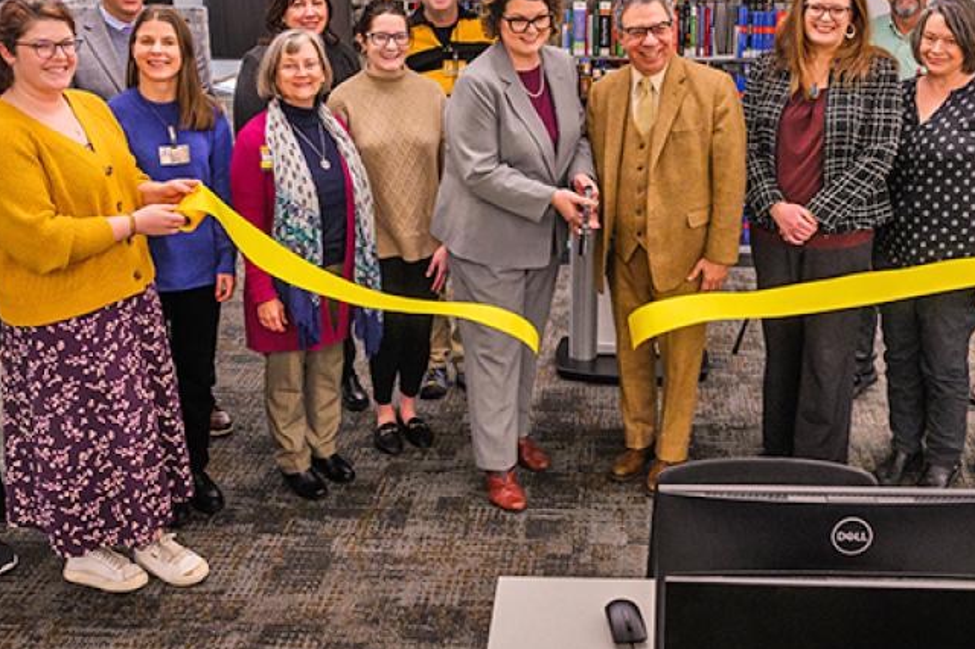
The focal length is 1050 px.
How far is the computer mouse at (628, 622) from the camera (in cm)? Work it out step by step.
Edge pixels: (619, 598), (632, 647)
Real span: about 8.5 cm
Apparent span = sqrt((632 - 619)^2 + (647 - 598)^2) = 51 px
Depth = focal length * real span / apparent span = 1050 * 8.5 / 51 = 175.0 cm
